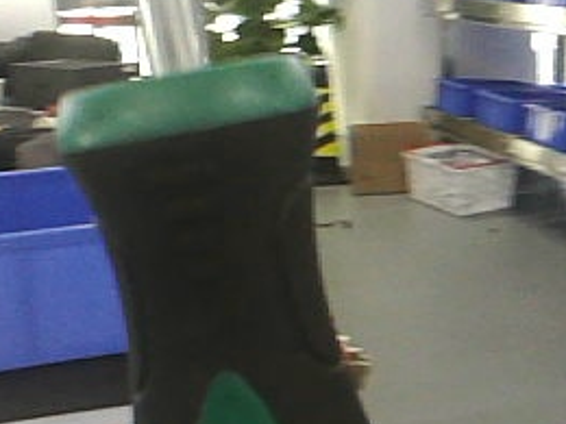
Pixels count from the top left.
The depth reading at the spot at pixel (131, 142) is 10.0 centimeters.
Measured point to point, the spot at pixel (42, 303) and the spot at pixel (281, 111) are 119.1 centimeters apart.
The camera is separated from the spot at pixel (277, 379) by 9.9 centimeters.
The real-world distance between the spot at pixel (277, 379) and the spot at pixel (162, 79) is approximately 3.1 centimeters.
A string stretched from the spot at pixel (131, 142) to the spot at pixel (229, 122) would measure 0.9 centimeters.
